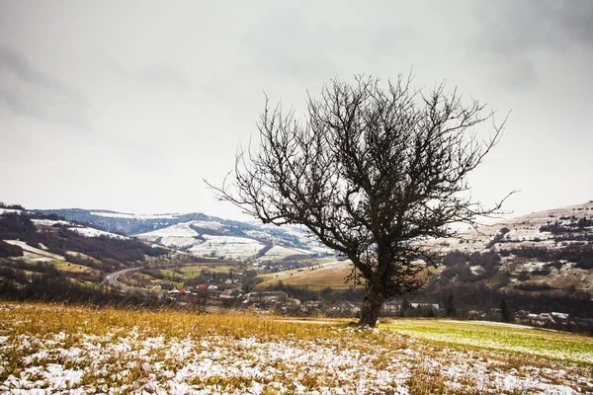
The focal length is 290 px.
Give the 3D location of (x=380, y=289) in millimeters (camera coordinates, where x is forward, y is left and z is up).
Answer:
(15188, -4370, -4836)

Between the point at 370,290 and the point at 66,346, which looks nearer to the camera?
the point at 66,346

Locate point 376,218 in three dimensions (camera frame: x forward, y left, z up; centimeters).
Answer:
(1234, -338, -90)

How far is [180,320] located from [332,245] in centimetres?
744

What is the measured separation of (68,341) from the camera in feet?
23.2

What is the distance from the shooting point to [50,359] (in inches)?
233

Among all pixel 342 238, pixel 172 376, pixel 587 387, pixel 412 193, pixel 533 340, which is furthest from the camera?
pixel 533 340

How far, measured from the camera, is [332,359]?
832 cm

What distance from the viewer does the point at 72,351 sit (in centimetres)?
655

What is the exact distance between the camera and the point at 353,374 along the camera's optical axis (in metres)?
7.07

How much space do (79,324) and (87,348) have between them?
3062 mm

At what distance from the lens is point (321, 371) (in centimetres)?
707

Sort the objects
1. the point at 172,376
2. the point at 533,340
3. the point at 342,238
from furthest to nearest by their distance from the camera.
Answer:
1. the point at 533,340
2. the point at 342,238
3. the point at 172,376

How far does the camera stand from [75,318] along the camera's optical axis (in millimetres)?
10008

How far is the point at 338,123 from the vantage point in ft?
46.2

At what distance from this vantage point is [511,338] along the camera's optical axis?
2800 centimetres

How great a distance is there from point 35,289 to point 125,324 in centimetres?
6940

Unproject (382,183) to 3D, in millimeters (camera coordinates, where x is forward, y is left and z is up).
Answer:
(13375, -3985, 660)

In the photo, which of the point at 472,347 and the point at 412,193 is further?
the point at 472,347

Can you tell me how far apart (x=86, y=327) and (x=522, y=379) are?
12763mm

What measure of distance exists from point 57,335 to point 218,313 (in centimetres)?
1187

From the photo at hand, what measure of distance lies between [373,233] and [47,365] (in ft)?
39.0

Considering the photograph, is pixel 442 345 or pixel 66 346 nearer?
pixel 66 346
